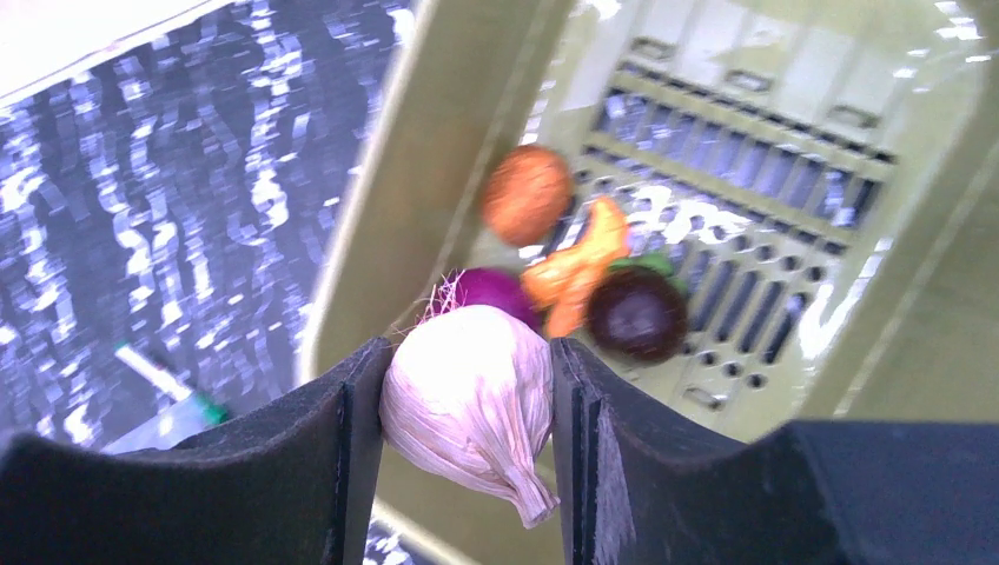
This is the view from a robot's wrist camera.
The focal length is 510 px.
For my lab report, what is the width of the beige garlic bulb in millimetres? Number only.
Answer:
42
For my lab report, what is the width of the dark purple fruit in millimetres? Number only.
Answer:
59
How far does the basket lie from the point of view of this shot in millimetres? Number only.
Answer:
321
